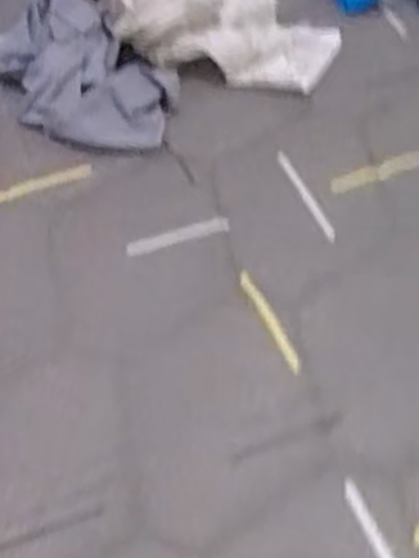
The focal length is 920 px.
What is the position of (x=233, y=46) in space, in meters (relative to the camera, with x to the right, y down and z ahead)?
(0.028, -0.272, 1.067)

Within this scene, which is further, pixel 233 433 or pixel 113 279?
pixel 113 279

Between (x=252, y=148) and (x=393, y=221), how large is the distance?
0.567 ft

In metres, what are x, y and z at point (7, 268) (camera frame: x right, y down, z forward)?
(-0.200, -0.010, 0.898)

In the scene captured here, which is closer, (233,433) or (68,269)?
(233,433)

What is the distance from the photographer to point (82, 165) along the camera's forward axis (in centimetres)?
98.6

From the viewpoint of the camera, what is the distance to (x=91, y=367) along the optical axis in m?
0.839

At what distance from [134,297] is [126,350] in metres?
0.061

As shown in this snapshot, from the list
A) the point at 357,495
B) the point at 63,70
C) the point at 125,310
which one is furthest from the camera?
the point at 63,70

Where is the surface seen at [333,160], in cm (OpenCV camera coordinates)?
(13.5, -13.1, 102.3)

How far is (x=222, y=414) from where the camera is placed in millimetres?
823

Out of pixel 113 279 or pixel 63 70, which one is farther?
pixel 63 70

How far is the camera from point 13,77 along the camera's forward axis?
1043 millimetres

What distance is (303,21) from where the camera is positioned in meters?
1.167

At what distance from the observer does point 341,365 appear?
87.9 centimetres

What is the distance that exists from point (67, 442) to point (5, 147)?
1.183 ft

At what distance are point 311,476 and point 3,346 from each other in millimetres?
294

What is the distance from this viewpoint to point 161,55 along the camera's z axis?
41.56 inches

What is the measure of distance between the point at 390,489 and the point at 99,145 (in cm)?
45.6

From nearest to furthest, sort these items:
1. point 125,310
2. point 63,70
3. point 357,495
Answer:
point 357,495 → point 125,310 → point 63,70

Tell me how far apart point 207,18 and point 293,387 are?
466 mm

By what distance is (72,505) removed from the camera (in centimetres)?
76.6

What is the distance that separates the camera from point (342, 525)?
78.3 cm
